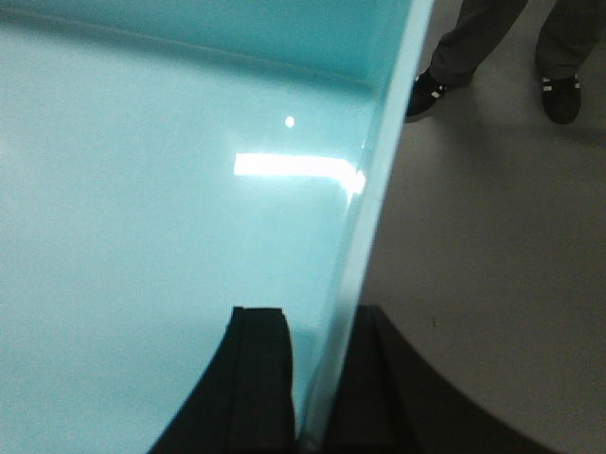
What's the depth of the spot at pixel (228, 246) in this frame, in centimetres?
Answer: 19.5 cm
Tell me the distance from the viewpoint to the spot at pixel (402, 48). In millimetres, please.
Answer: 131 mm
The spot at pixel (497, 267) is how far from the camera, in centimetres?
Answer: 121.2 cm
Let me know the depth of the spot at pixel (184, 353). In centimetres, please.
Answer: 18.6 cm
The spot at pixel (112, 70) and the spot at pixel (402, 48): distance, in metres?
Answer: 0.135 m
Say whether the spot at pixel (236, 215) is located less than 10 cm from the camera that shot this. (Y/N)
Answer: N
